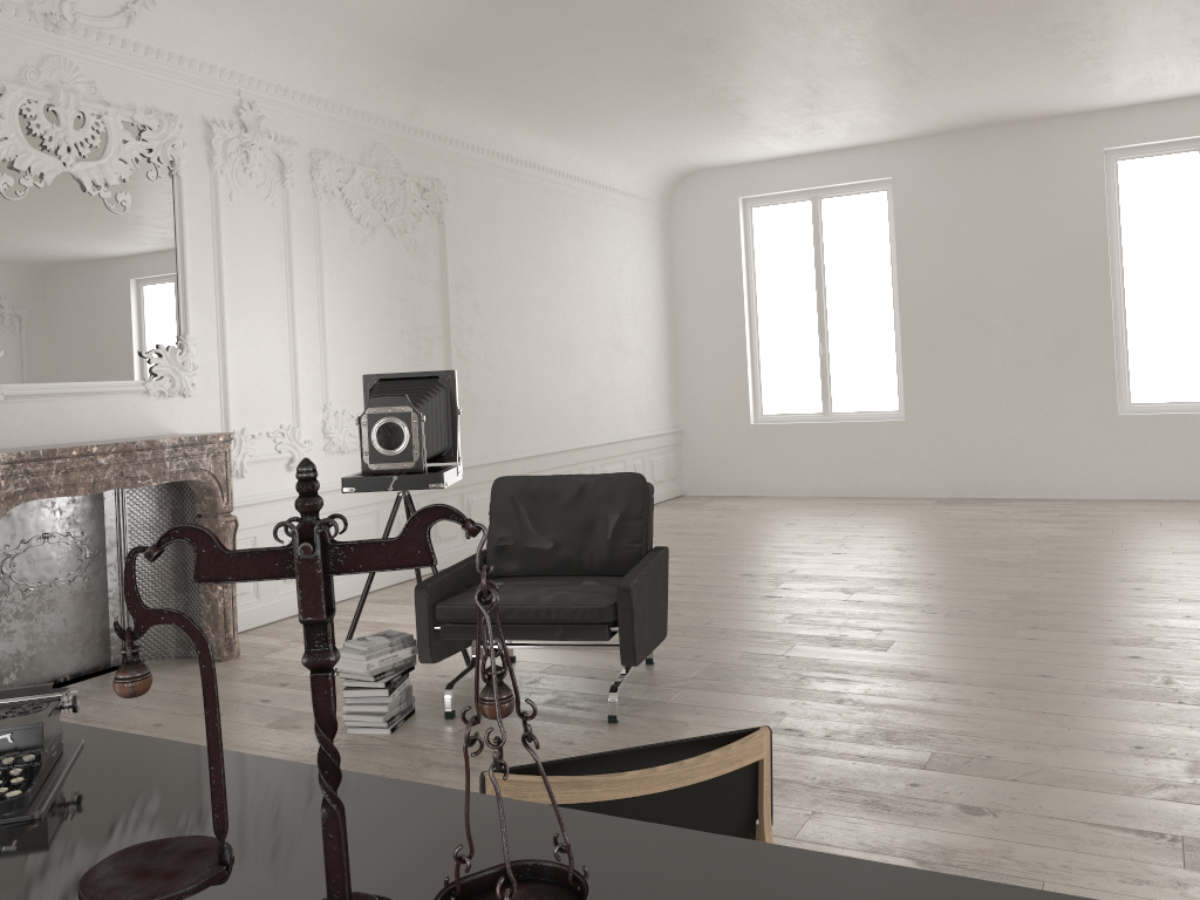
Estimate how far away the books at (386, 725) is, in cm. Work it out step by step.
Edge pixels: (345, 728), (415, 712)
True size ≈ 30.7 cm
Size in pixels = sqrt((415 - 345)^2 + (728 - 712)^2) = 72 px
Focal length ≈ 1040 px
Depth = focal length * true size / size in pixels = 1040 * 30.7 / 72 = 443.4 cm
